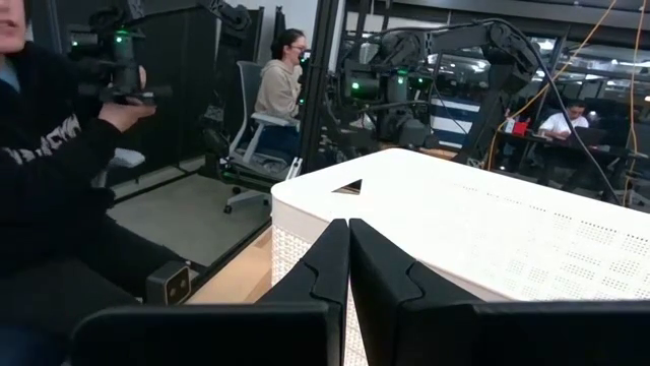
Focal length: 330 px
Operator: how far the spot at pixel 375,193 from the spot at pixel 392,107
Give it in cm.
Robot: It comes to 22.7 centimeters.
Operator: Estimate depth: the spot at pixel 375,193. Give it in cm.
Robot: Roughly 42.4 centimeters from the viewpoint.
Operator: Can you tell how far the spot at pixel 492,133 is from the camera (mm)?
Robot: Roughly 673 millimeters from the viewpoint.
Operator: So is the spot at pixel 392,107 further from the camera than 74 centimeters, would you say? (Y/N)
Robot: N.
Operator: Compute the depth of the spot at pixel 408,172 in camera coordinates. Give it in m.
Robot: Somewhere near 0.434 meters.
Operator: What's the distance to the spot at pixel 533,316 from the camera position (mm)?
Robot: Maybe 35 millimeters.
